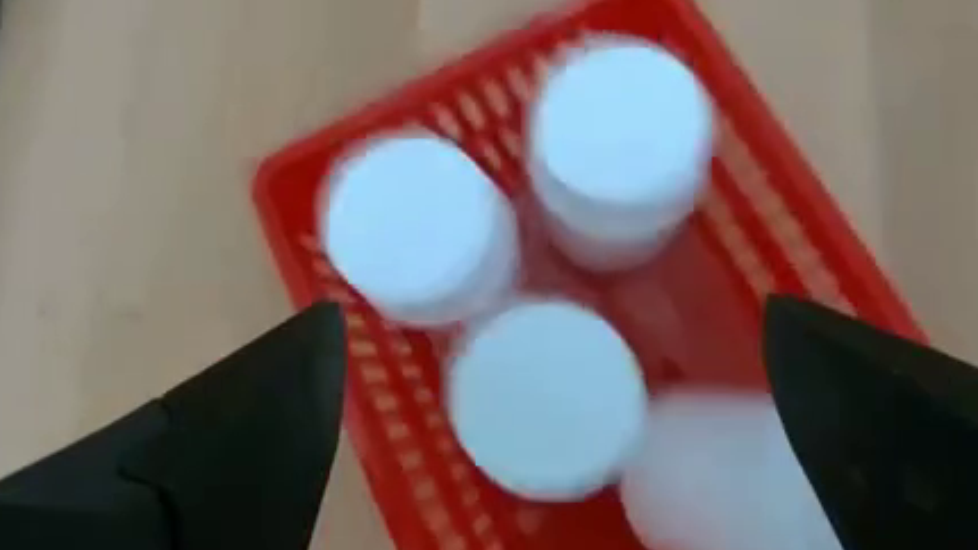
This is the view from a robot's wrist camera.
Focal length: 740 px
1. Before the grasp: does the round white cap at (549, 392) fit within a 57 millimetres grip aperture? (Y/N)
Y
